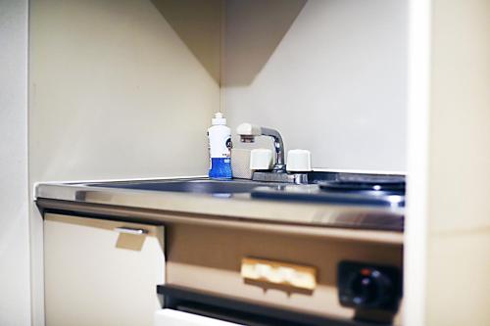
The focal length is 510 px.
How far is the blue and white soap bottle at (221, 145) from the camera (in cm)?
147.7
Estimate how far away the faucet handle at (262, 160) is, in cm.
137.6
